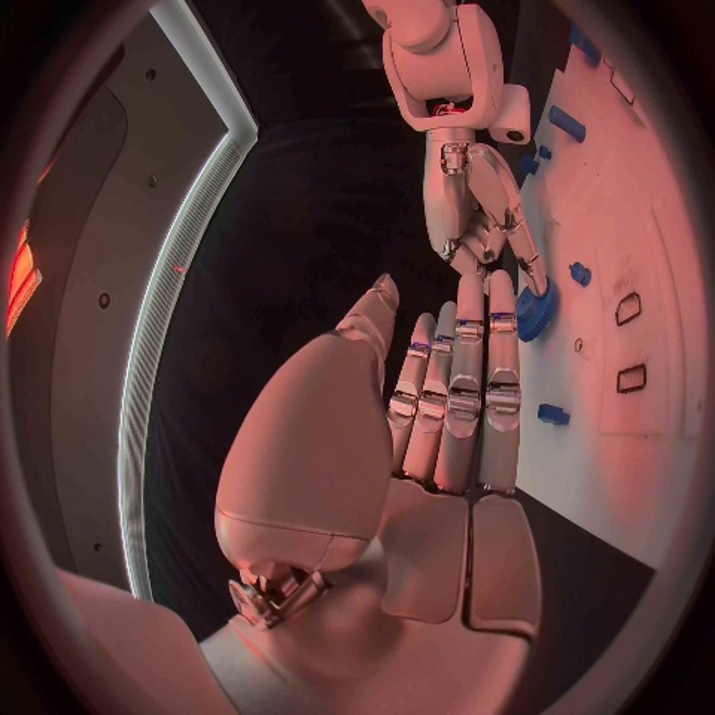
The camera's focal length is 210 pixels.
Query: From where the camera sits, does the surface at (414, 292) lie nearer than the surface at (307, 164)? True or false?
Result: True
Query: The surface at (307, 164) to the surface at (361, 140), how far, in cm? Digits only.
Result: 27.6
Query: how far is the surface at (414, 146) from the surface at (414, 292) in real life
I need it in cm. Digits only.
Result: 59.4
Query: Tell me the distance from the viewpoint to the surface at (361, 140). I need it in cm. Digits only.
Result: 75.6
Query: How far apart are the surface at (402, 164) and the surface at (231, 298) in real space, point to point, in cm? Digits only.
Result: 86.9
Query: How far off is the surface at (334, 267) from whoever took this picture, in cm? Digits only.
Result: 68.1
Query: Estimate depth: the surface at (414, 146). I need it in cm. Digits only.
Result: 69.3
Query: How far off is the surface at (231, 298) from whoever took this picture, in cm? Digits only.
Result: 78.0
